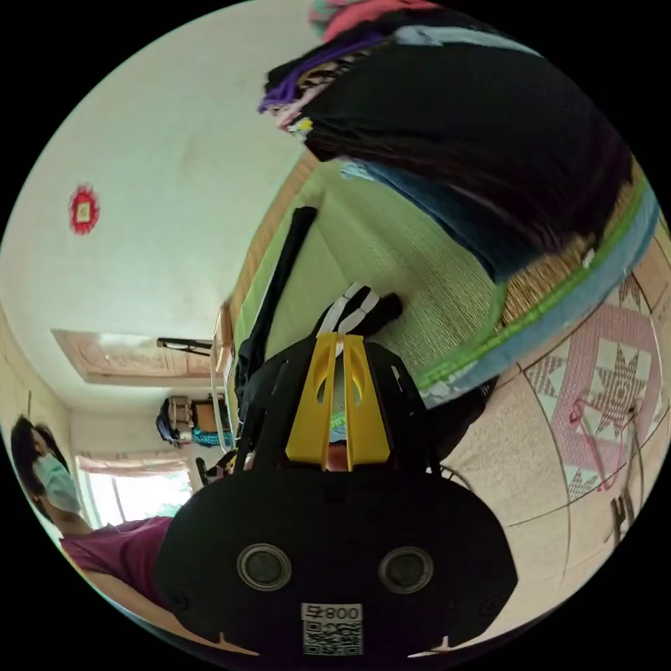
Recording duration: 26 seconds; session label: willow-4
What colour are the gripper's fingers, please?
Yellow

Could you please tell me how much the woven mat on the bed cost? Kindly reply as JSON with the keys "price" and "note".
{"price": null, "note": "The photo doesn't show what the mat cost, so I can't tell."}

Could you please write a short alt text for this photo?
A black and yellow gripper reaches over a bed with a woven mat and a pile of folded clothes, while a person in a face mask stands nearby.

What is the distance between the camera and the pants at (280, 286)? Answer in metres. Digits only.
0.595

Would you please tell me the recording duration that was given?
26 seconds

